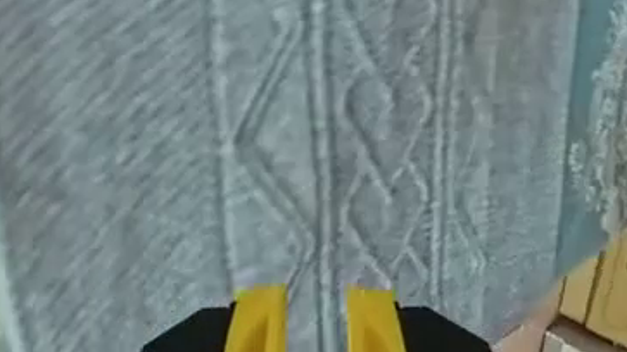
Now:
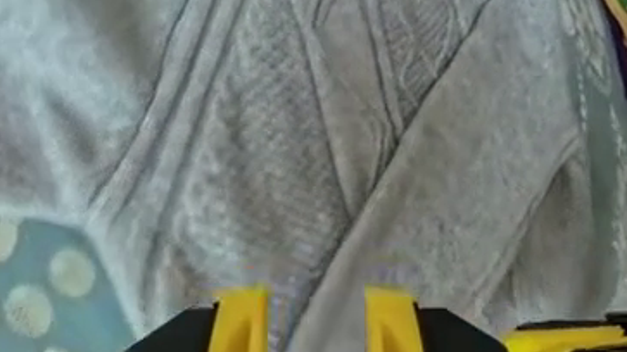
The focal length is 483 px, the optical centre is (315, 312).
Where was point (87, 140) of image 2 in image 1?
out of view
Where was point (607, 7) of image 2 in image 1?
out of view
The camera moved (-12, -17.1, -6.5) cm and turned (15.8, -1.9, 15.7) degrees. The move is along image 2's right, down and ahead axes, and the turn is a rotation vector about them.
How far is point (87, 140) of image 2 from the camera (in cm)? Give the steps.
In image 1: out of view, so can't triangulate
Depth by eye ~ 15.2 cm
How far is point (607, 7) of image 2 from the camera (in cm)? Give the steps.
In image 1: out of view, so can't triangulate
Depth by eye ~ 55.6 cm
